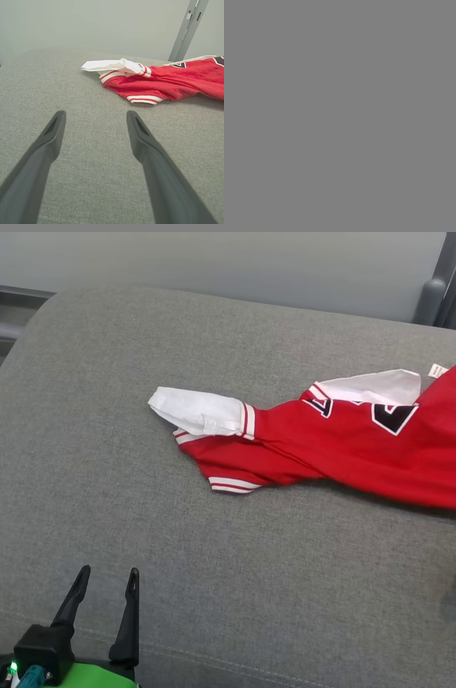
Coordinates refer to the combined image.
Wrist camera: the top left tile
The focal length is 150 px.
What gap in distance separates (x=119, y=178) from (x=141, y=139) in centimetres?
12.9

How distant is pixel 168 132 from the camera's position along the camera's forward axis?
0.25 m

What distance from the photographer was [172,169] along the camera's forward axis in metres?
0.07

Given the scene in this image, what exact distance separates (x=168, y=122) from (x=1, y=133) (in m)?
0.26

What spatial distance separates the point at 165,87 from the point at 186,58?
654 millimetres

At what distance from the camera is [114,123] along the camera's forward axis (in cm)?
24.6

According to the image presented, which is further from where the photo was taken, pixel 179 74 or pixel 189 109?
pixel 179 74

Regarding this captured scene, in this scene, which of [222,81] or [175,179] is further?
[222,81]

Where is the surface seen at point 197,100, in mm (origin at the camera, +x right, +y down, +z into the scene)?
(168, -23, 323)

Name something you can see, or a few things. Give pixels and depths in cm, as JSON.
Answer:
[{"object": "garment", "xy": [191, 82], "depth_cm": 29.4}]

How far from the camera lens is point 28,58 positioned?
40.5 centimetres

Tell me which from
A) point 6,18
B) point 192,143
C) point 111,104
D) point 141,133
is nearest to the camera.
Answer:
point 141,133

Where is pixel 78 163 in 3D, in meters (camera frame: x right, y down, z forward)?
(-0.044, 0.067, 0.194)

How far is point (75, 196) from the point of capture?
172 mm

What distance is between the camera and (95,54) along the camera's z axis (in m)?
0.46

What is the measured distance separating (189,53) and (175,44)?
3.53 inches

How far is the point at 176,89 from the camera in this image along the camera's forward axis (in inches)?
11.27

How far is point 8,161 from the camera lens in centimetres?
17.7
